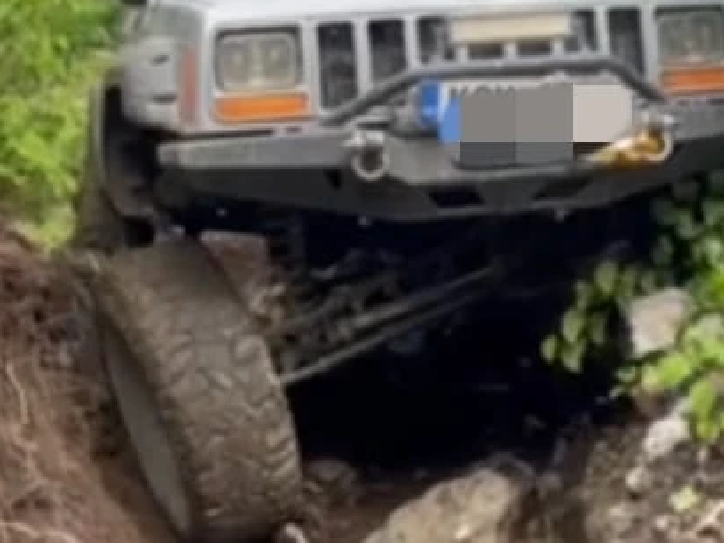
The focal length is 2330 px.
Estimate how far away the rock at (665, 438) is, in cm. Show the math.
Edge pixels: (639, 456), (689, 423)
Real size ~ 15.4 cm
Size in pixels = sqrt((689 - 639)**2 + (456 - 423)**2) = 60 px
Distance = focal length * real size / size in pixels = 2330 * 15.4 / 60 = 598.0 cm
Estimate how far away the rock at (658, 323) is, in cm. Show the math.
Edge pixels: (658, 289), (658, 353)
Real size ~ 16.9 cm
Size in pixels = 353 - 289 = 64 px
Distance = focal length * real size / size in pixels = 2330 * 16.9 / 64 = 615.3 cm
